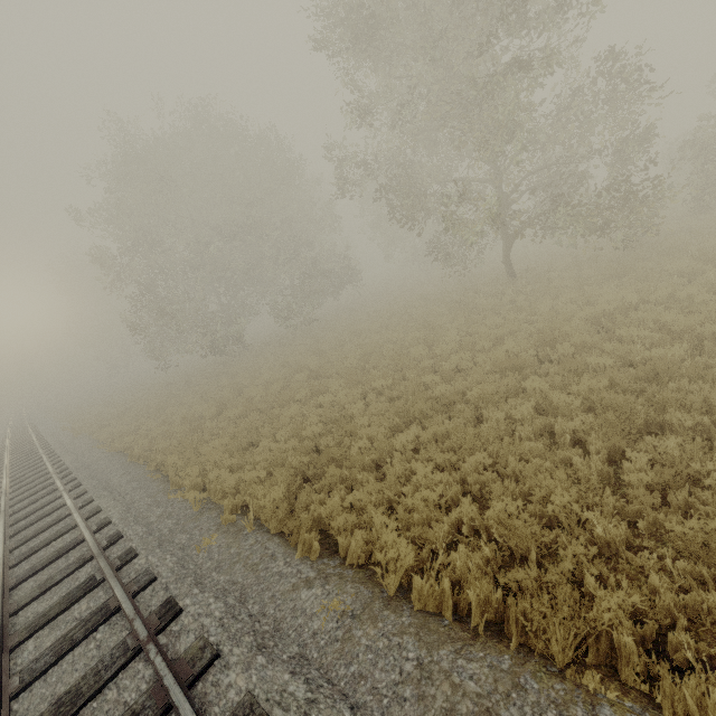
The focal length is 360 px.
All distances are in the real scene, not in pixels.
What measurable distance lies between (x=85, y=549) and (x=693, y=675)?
10.1 m

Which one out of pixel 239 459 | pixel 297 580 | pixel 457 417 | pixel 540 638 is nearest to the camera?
pixel 540 638

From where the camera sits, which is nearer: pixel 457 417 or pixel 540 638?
pixel 540 638

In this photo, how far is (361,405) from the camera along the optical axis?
33.2 feet

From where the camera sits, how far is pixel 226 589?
17.7 feet

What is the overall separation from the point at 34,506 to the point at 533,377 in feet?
52.1

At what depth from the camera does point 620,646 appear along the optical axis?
3.33 metres

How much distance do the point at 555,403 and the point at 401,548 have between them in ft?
13.8

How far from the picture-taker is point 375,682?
11.5ft

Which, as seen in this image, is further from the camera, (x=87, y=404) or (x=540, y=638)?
(x=87, y=404)

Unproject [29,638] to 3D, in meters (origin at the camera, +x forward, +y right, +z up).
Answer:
(5.73, -5.26, -4.49)

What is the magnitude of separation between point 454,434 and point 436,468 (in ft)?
2.53

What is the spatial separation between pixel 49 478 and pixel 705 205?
31.4 metres

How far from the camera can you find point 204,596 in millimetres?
5250

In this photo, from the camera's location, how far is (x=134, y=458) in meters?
13.6

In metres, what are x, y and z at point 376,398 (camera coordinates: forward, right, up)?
(10.75, 0.55, -1.23)

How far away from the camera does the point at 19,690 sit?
475 cm

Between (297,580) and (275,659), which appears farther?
(297,580)

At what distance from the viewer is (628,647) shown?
3.24 metres

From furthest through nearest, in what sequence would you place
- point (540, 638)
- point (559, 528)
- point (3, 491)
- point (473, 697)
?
point (3, 491), point (559, 528), point (540, 638), point (473, 697)
